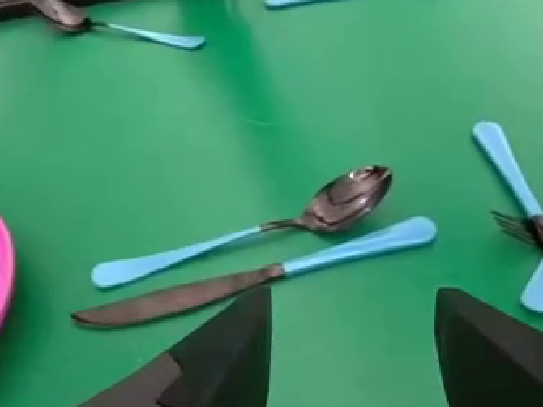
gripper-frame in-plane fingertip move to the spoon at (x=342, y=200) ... 1.3 cm right / 5.6 cm down
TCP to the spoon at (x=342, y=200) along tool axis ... 22.7 cm
